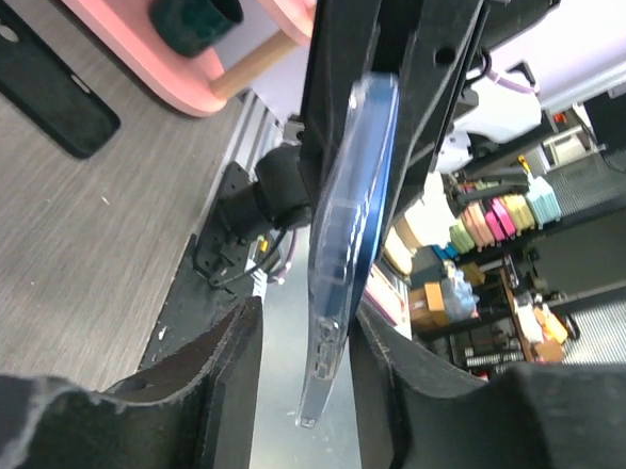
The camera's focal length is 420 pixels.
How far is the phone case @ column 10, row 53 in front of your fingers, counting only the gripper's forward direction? approx. 11.3 in
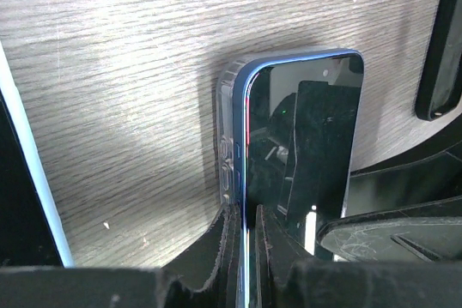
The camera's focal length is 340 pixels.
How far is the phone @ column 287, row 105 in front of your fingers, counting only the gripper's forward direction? approx. 1.0 in
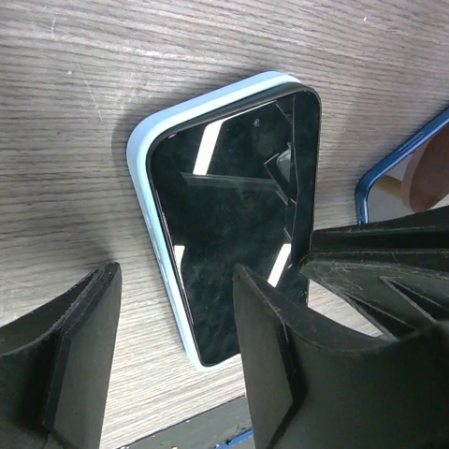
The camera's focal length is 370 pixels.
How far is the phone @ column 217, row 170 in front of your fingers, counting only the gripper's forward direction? approx. 0.8 in
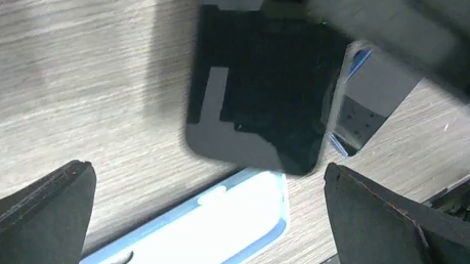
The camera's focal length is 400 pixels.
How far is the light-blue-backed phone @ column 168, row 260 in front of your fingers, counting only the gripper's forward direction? approx. 0.7 in
